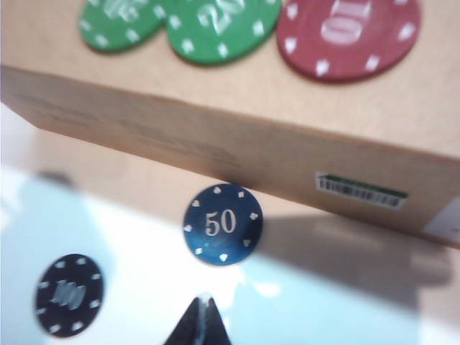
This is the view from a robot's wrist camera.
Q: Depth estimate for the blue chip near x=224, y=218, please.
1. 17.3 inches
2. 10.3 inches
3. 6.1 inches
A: 3
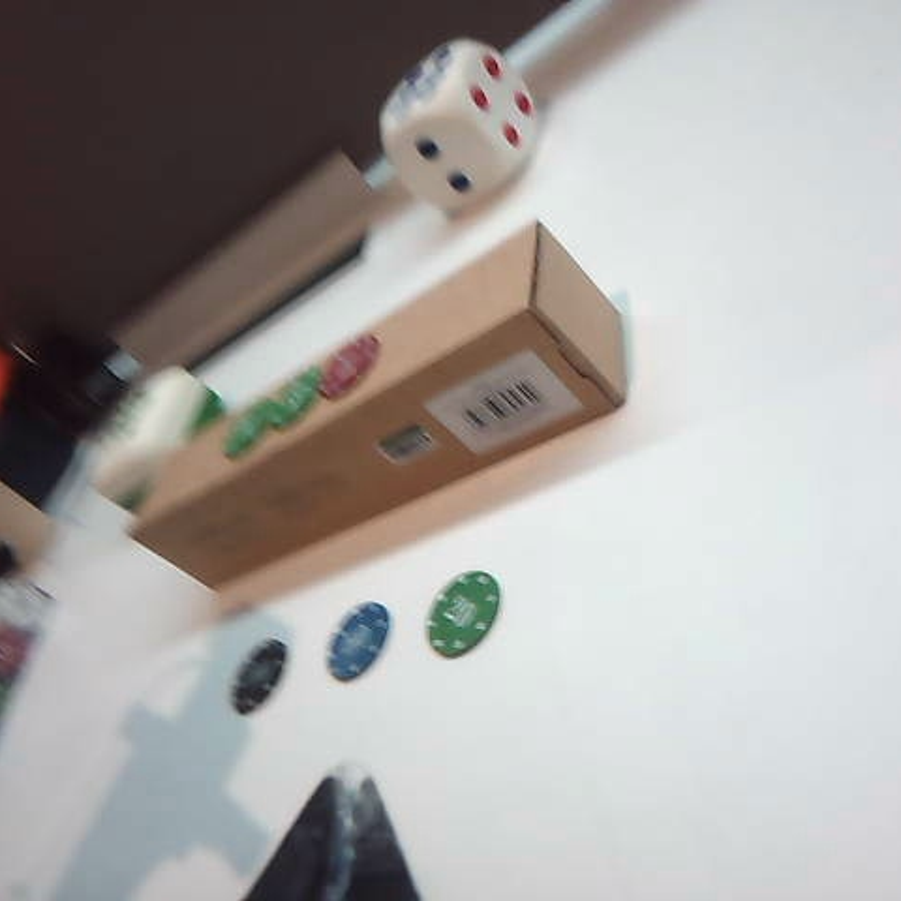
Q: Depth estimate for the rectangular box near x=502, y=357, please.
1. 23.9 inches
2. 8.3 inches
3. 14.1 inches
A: 3
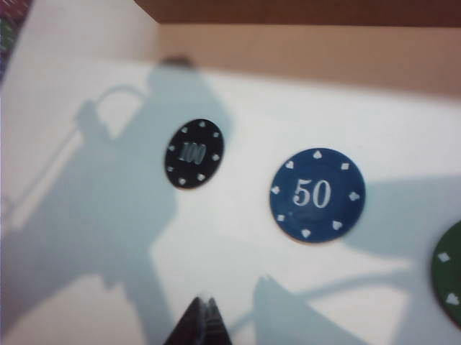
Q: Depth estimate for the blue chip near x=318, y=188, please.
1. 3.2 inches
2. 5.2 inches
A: 2
